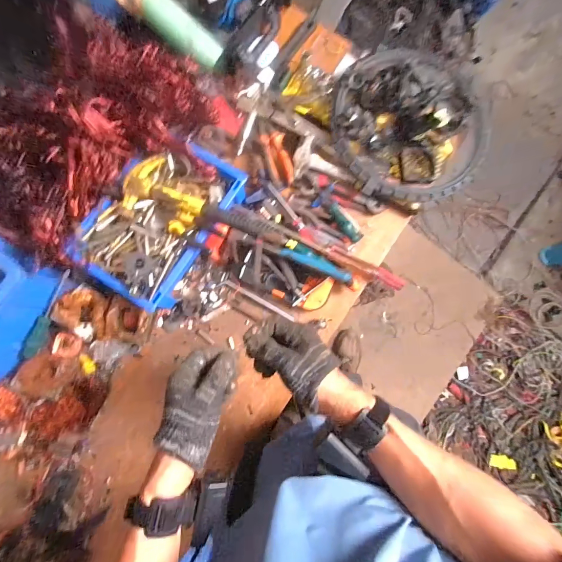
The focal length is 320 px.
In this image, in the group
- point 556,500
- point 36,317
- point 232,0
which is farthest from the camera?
point 556,500

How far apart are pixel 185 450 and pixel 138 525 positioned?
77mm

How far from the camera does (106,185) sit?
0.622m

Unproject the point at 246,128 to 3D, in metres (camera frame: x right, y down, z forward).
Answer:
(-0.077, -0.340, 0.711)

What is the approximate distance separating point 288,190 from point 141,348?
460 mm

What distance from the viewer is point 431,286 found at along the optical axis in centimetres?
150.5

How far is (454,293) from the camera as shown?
1.460m

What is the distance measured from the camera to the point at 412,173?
70.0cm

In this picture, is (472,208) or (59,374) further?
(472,208)

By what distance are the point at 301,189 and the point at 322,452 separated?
1.710 ft

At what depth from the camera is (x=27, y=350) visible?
610 mm

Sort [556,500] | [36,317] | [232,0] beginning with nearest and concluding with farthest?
[36,317], [232,0], [556,500]

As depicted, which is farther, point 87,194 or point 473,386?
point 473,386

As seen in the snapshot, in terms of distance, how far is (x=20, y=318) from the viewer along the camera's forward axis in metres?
0.561

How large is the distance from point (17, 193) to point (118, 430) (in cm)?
48.1

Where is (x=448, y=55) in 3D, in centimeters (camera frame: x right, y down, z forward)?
(89.1, -120.1, 169.4)

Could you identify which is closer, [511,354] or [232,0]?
[232,0]

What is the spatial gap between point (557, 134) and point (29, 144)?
6.624 ft

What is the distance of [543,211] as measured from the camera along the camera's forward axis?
1449mm

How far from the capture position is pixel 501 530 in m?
0.309

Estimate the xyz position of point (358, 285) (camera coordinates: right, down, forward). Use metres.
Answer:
(0.161, 0.010, 0.665)

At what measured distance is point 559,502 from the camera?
51.57 inches

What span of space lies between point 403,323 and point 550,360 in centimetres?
64.4
